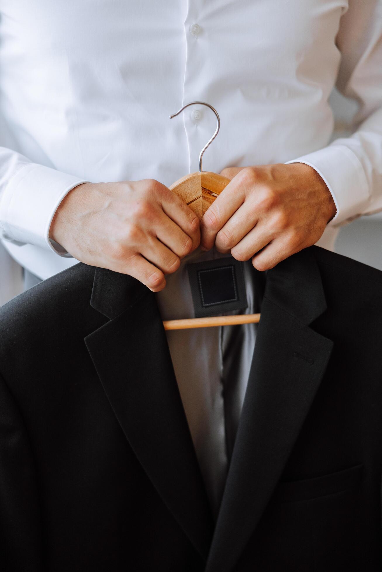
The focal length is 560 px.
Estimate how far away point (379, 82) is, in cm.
77.0
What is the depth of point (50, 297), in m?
0.59
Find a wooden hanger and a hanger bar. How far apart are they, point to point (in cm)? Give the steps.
Wooden hanger: at (199, 204), depth ≈ 58.4 cm
Hanger bar: at (211, 321), depth ≈ 63.0 cm
Difference in the image plane ≈ 12.5 cm
Depth difference = 63.0 - 58.4 = 4.6 cm
Straight-line distance = sqrt(difference in the image plane^2 + depth difference^2) = sqrt(12.5^2 + 4.6^2) = 13.3 cm
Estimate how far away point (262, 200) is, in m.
0.57
